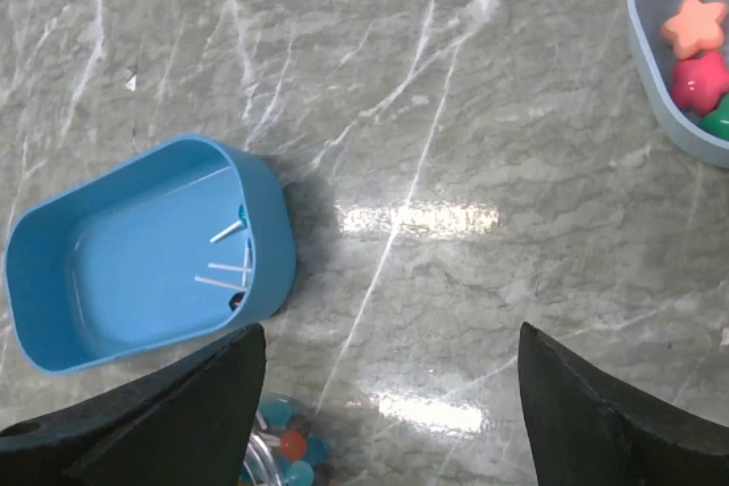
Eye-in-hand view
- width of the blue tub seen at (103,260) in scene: 4 in.
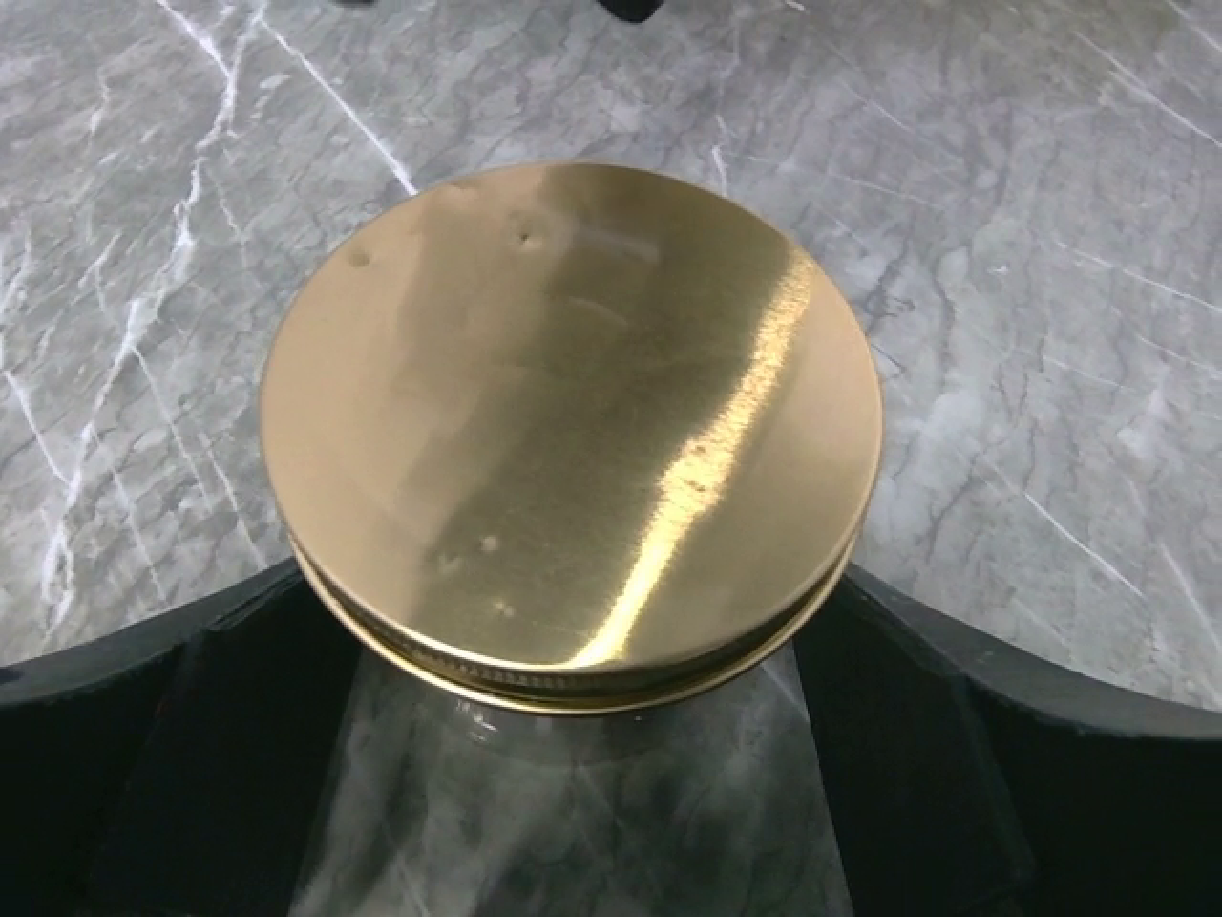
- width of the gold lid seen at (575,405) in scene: 3 in.
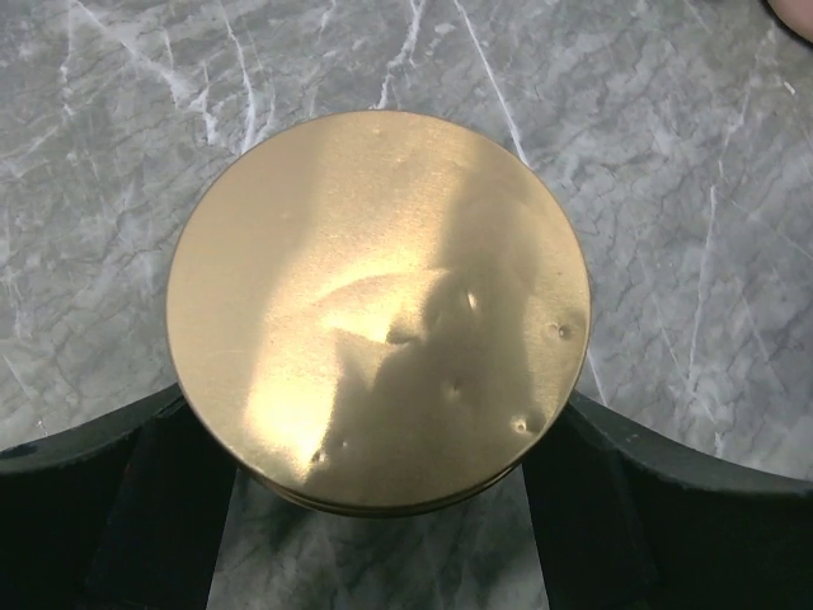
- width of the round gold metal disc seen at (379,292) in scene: 3 in.
